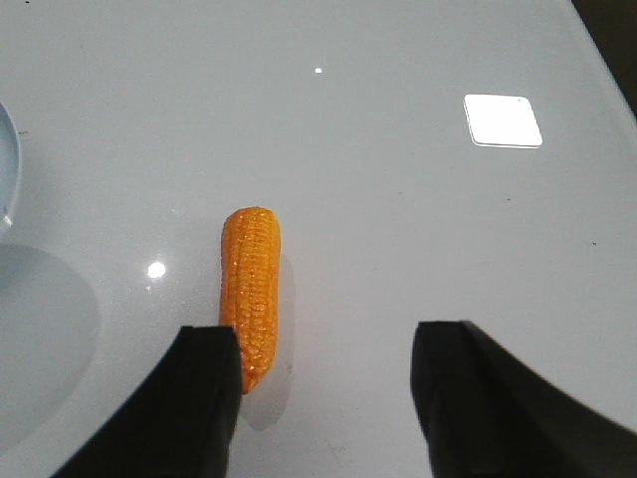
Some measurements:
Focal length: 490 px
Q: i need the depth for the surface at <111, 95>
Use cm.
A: Roughly 49.0 centimeters from the viewpoint.
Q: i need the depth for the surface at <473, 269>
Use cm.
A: Roughly 39.7 centimeters from the viewpoint.
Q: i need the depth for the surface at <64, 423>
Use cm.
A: Roughly 31.1 centimeters from the viewpoint.
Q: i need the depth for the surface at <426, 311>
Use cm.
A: Roughly 37.3 centimeters from the viewpoint.
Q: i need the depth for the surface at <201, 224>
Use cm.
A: Roughly 40.6 centimeters from the viewpoint.
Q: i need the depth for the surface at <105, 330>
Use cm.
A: Roughly 34.8 centimeters from the viewpoint.
